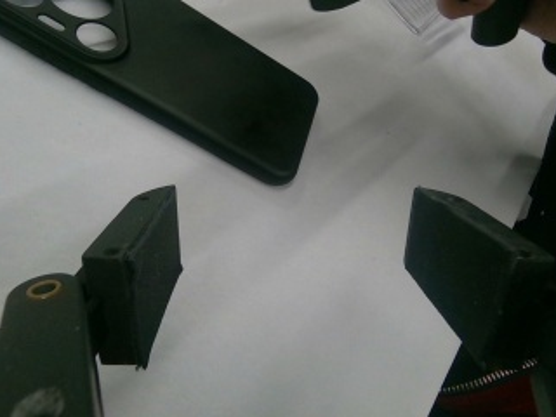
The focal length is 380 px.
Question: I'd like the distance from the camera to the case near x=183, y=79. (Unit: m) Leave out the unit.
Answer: 0.185

